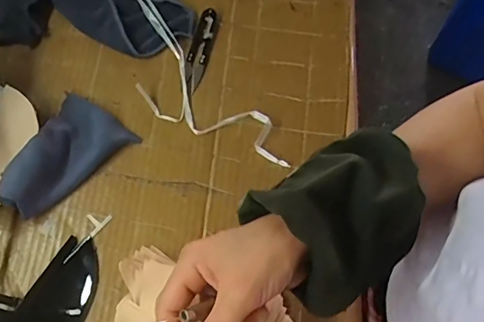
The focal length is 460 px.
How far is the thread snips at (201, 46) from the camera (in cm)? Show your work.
Edge pixels: (215, 11), (189, 91)
True size ~ 9.6 cm
Size in pixels = sqrt((215 - 189)**2 + (91 - 11)**2) = 84 px
Depth = focal length * true size / size in pixels = 460 * 9.6 / 84 = 52.6 cm
